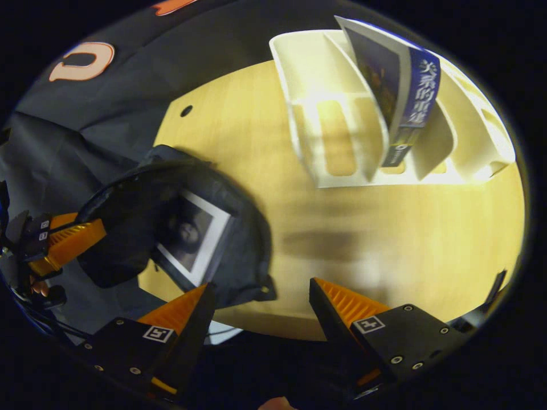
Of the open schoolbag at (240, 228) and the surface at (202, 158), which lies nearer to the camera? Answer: The open schoolbag at (240, 228).
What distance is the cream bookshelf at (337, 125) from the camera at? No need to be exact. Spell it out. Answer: Twenty-eight centimetres.
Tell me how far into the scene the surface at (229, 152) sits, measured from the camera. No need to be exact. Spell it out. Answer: Thirty-six centimetres.
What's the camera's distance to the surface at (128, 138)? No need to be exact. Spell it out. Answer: Sixty-two centimetres.
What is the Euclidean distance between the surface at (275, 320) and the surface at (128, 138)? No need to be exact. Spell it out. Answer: Ninety-nine centimetres.
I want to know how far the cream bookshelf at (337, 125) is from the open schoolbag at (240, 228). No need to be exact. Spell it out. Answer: Twenty-six centimetres.
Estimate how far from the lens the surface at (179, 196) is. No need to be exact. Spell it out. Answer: Thirty-three centimetres.
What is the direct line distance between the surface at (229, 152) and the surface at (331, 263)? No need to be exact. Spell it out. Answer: Thirty-one centimetres.
